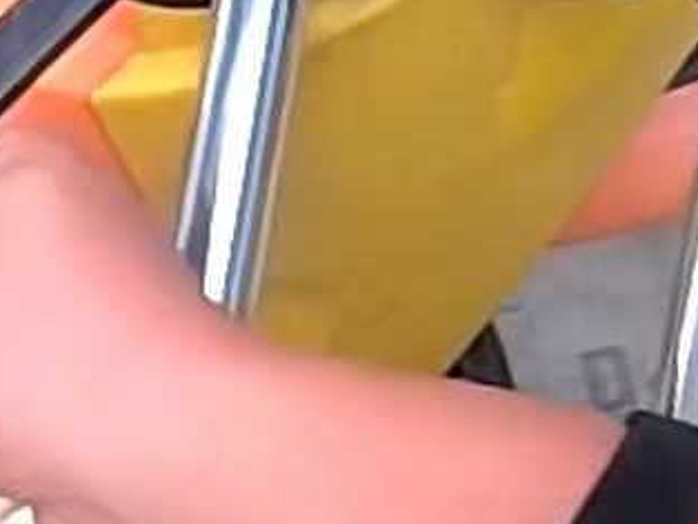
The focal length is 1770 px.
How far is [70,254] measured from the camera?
0.353 metres

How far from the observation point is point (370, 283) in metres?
0.669

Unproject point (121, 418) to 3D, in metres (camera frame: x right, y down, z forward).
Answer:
(-0.043, 0.030, 0.342)

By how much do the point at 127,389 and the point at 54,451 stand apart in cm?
2.1

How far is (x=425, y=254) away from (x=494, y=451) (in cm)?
35.8

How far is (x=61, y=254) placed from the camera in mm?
354

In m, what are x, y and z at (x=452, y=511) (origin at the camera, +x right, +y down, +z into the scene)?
(0.018, 0.044, 0.316)

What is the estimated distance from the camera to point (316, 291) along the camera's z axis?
2.136 ft

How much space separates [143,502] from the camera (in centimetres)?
34.4

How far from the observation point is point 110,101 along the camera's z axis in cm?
54.4

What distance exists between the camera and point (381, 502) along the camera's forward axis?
32.1cm

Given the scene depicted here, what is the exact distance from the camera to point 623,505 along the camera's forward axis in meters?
0.311

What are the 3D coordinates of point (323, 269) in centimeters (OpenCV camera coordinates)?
(-0.9, 0.3, 64.0)

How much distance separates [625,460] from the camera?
31.8 centimetres
